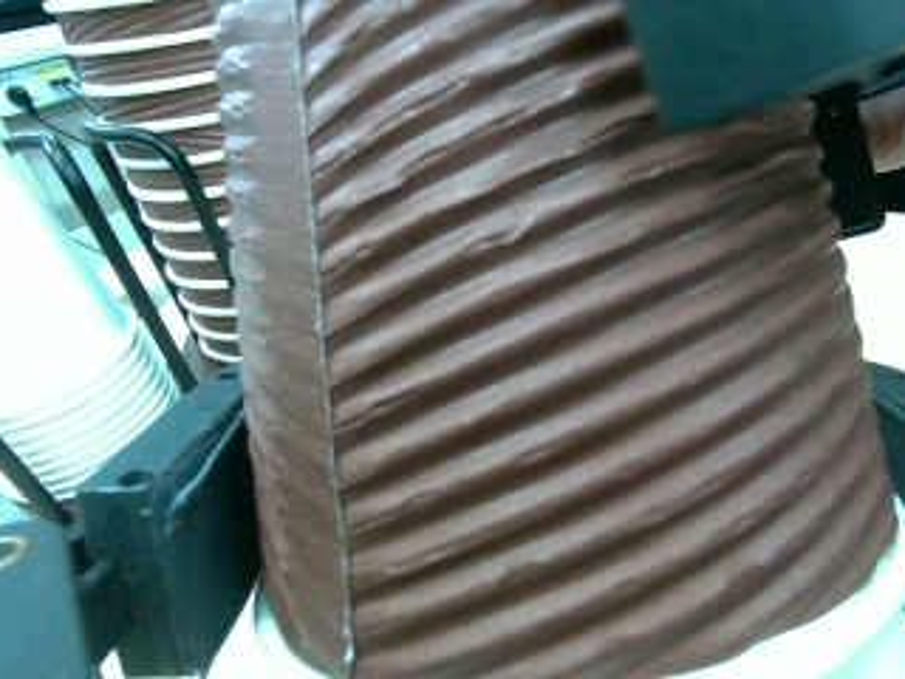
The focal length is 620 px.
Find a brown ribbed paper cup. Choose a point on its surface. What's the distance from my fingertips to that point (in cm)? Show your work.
Where the fingertips would meet: pixel (555, 380), depth ≈ 11.4 cm
Brown ribbed paper cup: pixel (567, 445), depth ≈ 5.2 cm
Forward = object depth - fingertip depth = 5.2 - 11.4 = -6.2 cm
Right of the fingertips ≈ -0.4 cm
Down from the fingertips ≈ 0.2 cm
Distance = sqrt(forward^2 + right^2 + down^2) = sqrt((-6.2)^2 + (-0.4)^2 + 0.2^2) = 6.2 cm
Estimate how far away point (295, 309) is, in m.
0.058
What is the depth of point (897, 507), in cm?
7.1
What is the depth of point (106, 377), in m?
0.231
